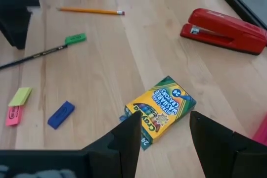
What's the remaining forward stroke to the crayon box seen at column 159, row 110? 5.6 in
